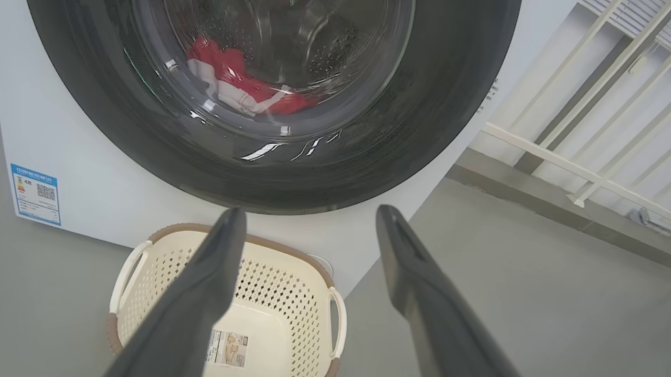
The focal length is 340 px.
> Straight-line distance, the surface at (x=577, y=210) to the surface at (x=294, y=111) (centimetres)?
Around 154.1 centimeters.
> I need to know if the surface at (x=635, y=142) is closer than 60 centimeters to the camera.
no
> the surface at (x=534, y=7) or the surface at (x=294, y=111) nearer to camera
I'd say the surface at (x=534, y=7).
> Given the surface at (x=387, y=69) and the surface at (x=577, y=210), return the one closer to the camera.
The surface at (x=387, y=69), it seems.
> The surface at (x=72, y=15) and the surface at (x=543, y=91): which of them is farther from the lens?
The surface at (x=543, y=91) is further.
